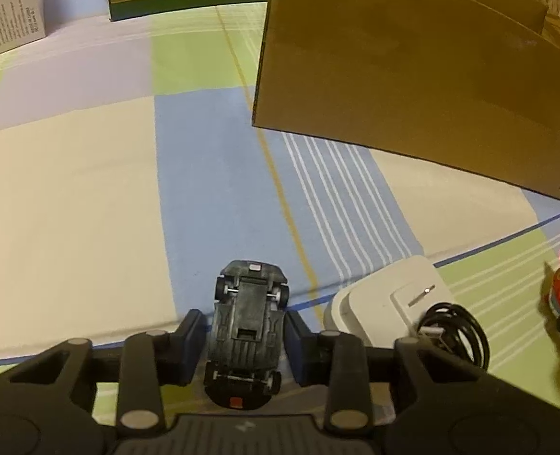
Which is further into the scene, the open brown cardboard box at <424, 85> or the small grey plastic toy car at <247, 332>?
The open brown cardboard box is more distant.

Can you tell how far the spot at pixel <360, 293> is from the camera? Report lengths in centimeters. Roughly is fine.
Somewhere near 16 centimeters.

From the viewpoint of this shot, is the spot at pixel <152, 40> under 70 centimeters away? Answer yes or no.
yes

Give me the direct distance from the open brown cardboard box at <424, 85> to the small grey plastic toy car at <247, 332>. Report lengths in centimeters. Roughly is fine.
I'd say 17 centimeters.

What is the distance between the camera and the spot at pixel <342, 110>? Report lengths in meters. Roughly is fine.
Maybe 0.22 meters.

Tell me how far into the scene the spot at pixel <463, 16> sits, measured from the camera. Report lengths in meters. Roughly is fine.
I'd estimate 0.15 meters.

